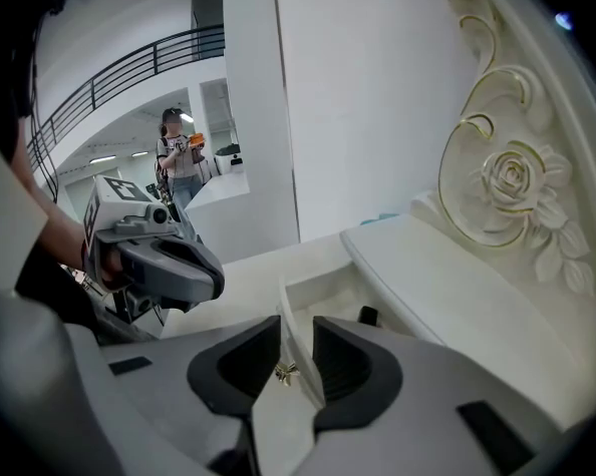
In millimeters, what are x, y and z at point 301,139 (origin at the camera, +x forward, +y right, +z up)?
(569, 14, 409)

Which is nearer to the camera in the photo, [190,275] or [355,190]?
[190,275]

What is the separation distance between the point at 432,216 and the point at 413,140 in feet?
0.420

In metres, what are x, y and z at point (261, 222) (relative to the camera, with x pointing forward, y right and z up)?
(0.857, -0.210, 0.086)

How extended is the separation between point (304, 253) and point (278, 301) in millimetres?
115

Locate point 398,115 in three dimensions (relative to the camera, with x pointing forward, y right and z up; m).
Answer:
(0.185, 0.167, 0.205)

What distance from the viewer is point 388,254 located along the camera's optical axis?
13.9 cm

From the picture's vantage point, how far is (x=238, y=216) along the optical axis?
0.796m

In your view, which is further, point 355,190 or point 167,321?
point 355,190

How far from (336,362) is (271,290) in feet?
0.567

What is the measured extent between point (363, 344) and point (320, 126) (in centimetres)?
53.6

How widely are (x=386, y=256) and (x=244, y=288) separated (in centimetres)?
21.6

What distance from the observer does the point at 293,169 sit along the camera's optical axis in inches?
29.67

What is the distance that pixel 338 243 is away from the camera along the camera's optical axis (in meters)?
0.317

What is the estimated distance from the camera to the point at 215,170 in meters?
1.938

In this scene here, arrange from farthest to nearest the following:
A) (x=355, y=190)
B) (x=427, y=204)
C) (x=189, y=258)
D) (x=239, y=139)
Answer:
(x=239, y=139)
(x=355, y=190)
(x=427, y=204)
(x=189, y=258)

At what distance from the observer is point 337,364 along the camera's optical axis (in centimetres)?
7.2

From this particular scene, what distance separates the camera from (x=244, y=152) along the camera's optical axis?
640mm

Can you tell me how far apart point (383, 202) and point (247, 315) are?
1.045 feet

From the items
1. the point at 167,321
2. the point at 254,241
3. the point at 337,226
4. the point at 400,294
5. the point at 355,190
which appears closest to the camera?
the point at 400,294

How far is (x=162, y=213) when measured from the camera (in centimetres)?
14.3

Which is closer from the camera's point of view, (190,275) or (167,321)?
(190,275)

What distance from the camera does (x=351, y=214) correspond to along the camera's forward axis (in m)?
0.401
